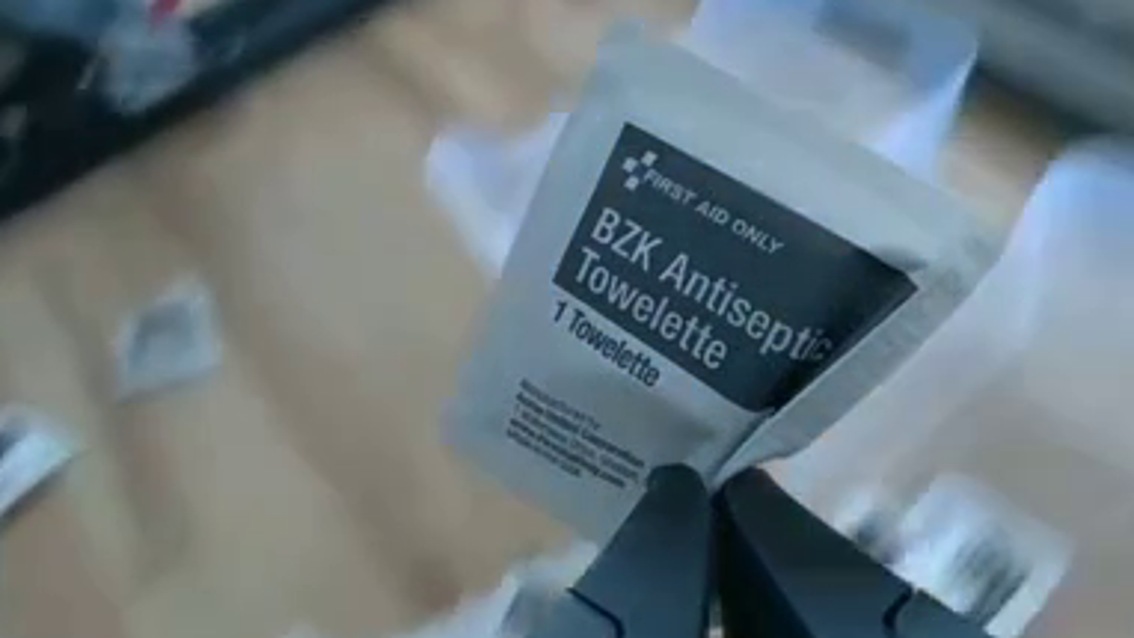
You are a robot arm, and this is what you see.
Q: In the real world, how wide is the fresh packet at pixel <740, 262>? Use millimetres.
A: 42
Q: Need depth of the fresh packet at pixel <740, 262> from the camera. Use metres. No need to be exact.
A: 0.10
